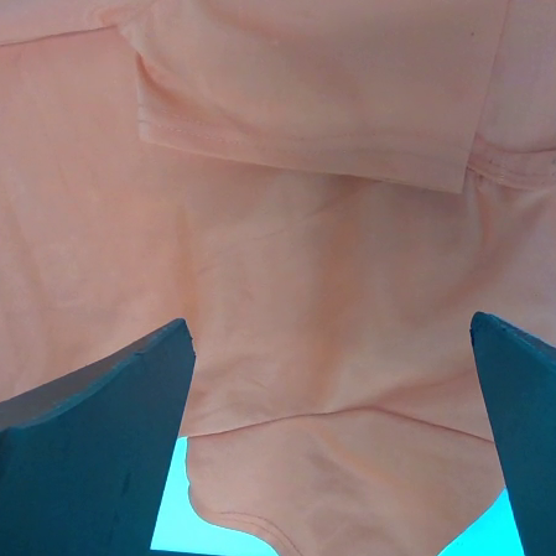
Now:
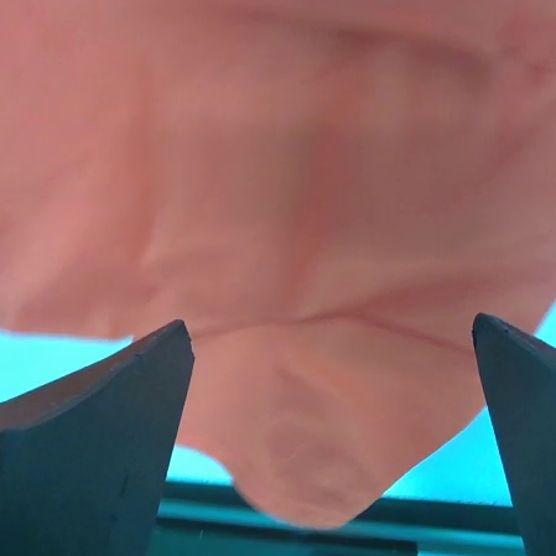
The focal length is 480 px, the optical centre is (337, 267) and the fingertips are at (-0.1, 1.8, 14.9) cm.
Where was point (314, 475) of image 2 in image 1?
[356, 553]
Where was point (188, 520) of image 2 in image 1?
out of view
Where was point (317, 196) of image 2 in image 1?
[331, 306]
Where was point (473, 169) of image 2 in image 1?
[463, 277]
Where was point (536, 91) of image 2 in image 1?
[508, 207]
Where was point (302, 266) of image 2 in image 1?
[326, 366]
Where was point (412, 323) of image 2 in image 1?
[428, 414]
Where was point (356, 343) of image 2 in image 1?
[380, 432]
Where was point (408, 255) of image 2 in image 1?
[416, 354]
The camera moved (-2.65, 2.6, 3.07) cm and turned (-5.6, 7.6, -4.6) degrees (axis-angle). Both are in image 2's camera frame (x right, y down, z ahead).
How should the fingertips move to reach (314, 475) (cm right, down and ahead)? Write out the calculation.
In image 1: (356, 553)
Lens distortion: small
With the camera's turn undone = (356, 553) rotated by (5.6, -7.6, 4.6) degrees = (273, 492)
Parallax in x = 273 - 314 = -41 px
Pixels from centre = 273 - 337 = -64 px
Depth = (focal length * move right - pixels from centre * move ahead) / parallax = (480 * (-2.65) - (-64) * 3.07) / (-41) = (-1272 - (-196.48)) / (-41) = -1075.52 / (-41) = 26.2 cm
Right of the camera = (x - centre x) * depth / focal length = (314 - 337) * 26.2 / 480 = -1.3 cm
Down from the camera = (y - centre y) * depth / focal length = (475 - 267) * 26.2 / 480 = 11.4 cm
Offset = (right, down, depth) - fingertips = (-1.3, 11.4, 26.2) - (-0.1, 1.8, 14.9) = (-1.2, 9.6, 11.3) cm
Between the fingers? no
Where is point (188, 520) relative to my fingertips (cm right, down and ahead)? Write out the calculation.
In image 1: out of view, so can't triangulate
Depth by eye ~ 28.7 cm
Right of the camera ~ -9.0 cm
Down from the camera ~ 15.4 cm
Offset = (right, down, depth) - fingertips = (-9.0, 15.4, 28.7) - (-0.1, 1.8, 14.9) = (-8.9, 13.6, 13.8) cm
Between the fingers? no
